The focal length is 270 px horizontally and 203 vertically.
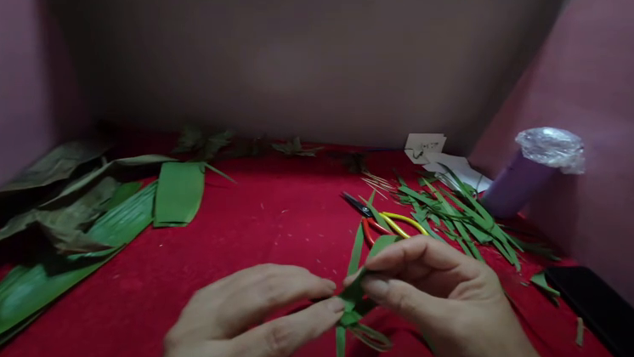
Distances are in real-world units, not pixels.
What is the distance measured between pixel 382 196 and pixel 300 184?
0.151m

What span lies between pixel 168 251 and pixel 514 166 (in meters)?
0.518

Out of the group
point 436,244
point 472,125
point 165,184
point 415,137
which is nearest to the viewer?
point 436,244

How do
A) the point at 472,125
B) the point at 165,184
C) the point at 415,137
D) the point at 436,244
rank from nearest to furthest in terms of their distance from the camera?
the point at 436,244, the point at 165,184, the point at 472,125, the point at 415,137

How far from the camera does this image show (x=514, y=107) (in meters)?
0.479

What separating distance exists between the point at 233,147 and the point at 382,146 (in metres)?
0.342

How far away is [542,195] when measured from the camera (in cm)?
44.8

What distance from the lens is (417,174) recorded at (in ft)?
1.844

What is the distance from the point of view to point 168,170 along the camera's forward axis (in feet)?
1.537

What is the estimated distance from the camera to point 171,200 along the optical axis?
0.427 meters

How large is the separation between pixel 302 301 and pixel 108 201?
1.222 ft

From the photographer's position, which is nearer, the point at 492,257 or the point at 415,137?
the point at 492,257

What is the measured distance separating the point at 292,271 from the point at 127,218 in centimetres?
30.5

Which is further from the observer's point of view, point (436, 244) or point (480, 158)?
point (480, 158)

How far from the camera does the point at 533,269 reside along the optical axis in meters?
0.383

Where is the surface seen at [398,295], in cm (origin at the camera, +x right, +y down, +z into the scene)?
(5.2, 9.3, 18.2)

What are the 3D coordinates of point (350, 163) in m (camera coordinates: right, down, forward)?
(0.073, -0.042, 0.568)

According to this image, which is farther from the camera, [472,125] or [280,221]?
[472,125]

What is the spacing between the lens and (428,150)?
25.74 inches

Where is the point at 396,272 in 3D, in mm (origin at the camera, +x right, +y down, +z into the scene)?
(57, 84, 201)

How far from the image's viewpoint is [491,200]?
18.25 inches

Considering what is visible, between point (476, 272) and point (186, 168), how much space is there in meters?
0.448

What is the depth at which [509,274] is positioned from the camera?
1.233 ft
